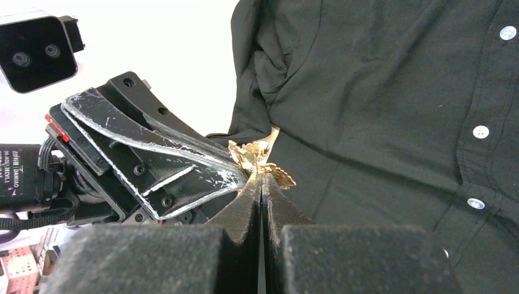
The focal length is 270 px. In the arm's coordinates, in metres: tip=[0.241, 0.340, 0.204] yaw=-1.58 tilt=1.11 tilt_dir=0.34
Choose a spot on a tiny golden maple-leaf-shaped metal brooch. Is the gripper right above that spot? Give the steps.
Tiny golden maple-leaf-shaped metal brooch: pixel (249, 155)
Spot straight below the gripper: (355, 178)
Gap right in the picture: about -0.008 m
Gap up in the picture: about 0.014 m
Picture right, in the arm's axes = (cos(yaw), sin(yaw)) = (cos(-1.58), sin(-1.58)) = (-0.009, -1.000)
Picture up, in the arm's axes = (-sin(yaw), cos(yaw)) = (1.000, -0.009)
Move = gap right * picture right + gap up * picture up = -0.008 * (-0.009, -1.000) + 0.014 * (1.000, -0.009) = (0.014, 0.008) m
Target = tip + move = (0.241, 0.340) + (0.014, 0.008) = (0.255, 0.348) m
Distance to move = sqrt(0.014^2 + 0.008^2) = 0.016 m
Lined up (within 0.02 m)? 0.016 < 0.02, so yes
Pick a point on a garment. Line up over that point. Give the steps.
Garment: pixel (379, 78)
Spot straight below the gripper: (355, 178)
Gap right in the picture: about 0.034 m
Gap up in the picture: about 0.106 m
Picture right, in the arm's axes = (cos(yaw), sin(yaw)) = (cos(-1.58), sin(-1.58)) = (-0.009, -1.000)
Picture up, in the arm's axes = (-sin(yaw), cos(yaw)) = (1.000, -0.009)
Move = gap right * picture right + gap up * picture up = 0.034 * (-0.009, -1.000) + 0.106 * (1.000, -0.009) = (0.106, -0.035) m
Target = tip + move = (0.241, 0.340) + (0.106, -0.035) = (0.347, 0.305) m
Distance to move = sqrt(0.106^2 + (-0.035)^2) = 0.112 m
Lined up to begin with (within 0.02 m)? 0.112 >= 0.02, so no
